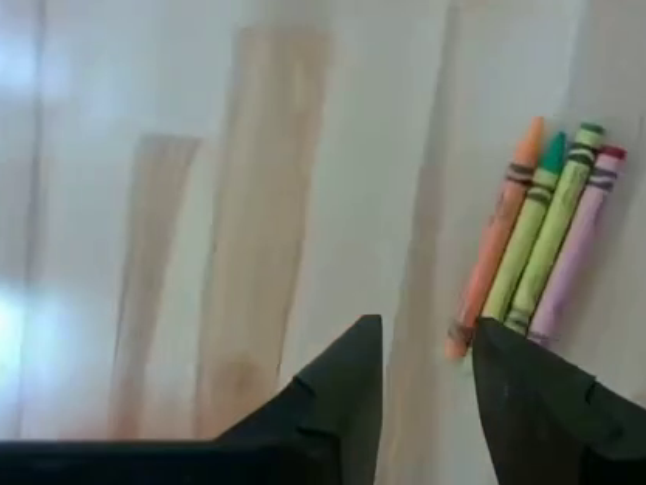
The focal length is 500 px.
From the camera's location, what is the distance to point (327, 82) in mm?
199

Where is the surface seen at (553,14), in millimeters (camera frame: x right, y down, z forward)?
(80, -79, 165)

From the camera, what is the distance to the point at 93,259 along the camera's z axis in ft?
0.817

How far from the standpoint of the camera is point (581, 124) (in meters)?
0.160

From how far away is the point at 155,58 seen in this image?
0.227 metres

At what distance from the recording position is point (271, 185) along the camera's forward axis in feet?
0.693

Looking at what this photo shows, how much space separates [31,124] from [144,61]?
0.070 meters

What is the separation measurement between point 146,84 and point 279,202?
81mm

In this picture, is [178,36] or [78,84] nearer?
[178,36]

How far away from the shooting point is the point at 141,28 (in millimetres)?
229

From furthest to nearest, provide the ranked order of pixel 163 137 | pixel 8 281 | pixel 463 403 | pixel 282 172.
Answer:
1. pixel 8 281
2. pixel 163 137
3. pixel 282 172
4. pixel 463 403

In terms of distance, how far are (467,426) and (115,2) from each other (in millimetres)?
233

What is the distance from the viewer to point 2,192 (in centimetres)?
26.7

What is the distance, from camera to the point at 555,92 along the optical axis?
0.547 feet

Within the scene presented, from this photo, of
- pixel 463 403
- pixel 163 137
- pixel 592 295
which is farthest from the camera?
pixel 163 137

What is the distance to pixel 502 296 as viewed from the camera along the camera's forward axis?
0.173m

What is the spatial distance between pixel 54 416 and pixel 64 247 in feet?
0.283

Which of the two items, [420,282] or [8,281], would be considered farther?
[8,281]

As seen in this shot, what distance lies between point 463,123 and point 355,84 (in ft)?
0.147

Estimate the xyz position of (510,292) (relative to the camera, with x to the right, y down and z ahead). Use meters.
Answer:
(0.067, 0.018, 0.172)

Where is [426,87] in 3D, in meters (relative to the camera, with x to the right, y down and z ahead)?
(0.039, -0.058, 0.184)

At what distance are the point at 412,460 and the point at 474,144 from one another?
12.6 centimetres

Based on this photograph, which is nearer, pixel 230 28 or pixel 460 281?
pixel 460 281
